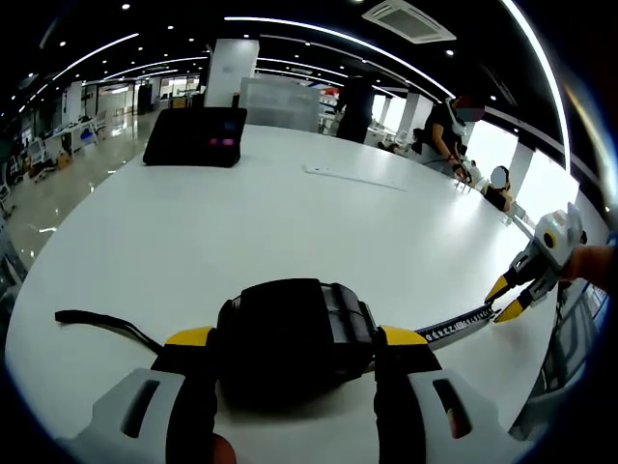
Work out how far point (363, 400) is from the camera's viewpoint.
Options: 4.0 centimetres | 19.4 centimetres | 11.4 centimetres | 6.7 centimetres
11.4 centimetres
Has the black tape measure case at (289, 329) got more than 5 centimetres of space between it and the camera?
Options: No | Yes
Yes
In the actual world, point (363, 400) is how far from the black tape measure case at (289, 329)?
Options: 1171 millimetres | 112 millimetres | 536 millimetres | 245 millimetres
112 millimetres
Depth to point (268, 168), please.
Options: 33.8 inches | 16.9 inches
16.9 inches
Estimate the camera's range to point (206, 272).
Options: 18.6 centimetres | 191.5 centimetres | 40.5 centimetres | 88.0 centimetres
18.6 centimetres
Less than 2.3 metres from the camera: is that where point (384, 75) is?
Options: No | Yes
No
